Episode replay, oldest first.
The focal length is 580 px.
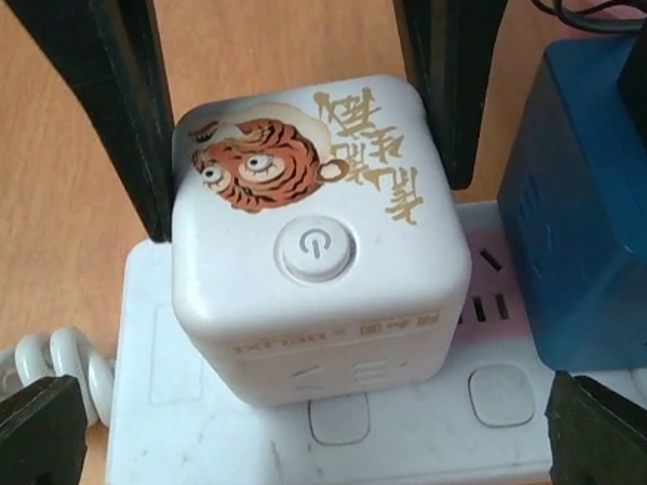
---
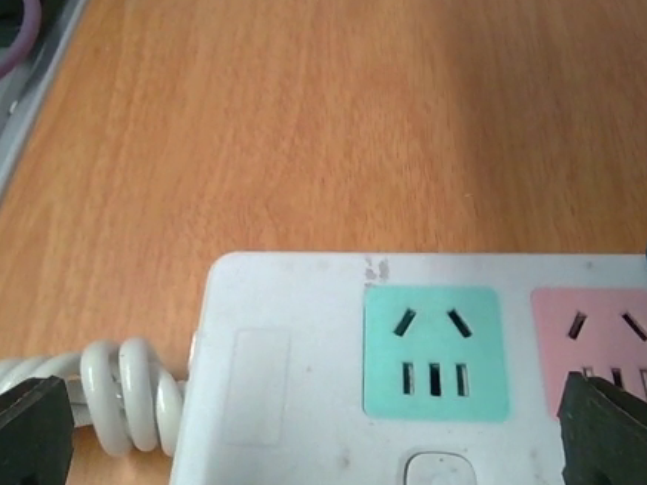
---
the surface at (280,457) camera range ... 135 millimetres.
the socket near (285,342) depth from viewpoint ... 149 millimetres.
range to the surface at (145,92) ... 245 millimetres.
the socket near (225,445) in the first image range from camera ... 149 millimetres.
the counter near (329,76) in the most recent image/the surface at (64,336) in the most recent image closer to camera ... The surface at (64,336) in the most recent image.
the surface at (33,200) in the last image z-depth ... 220 millimetres.
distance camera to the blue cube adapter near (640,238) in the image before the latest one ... 107 millimetres.
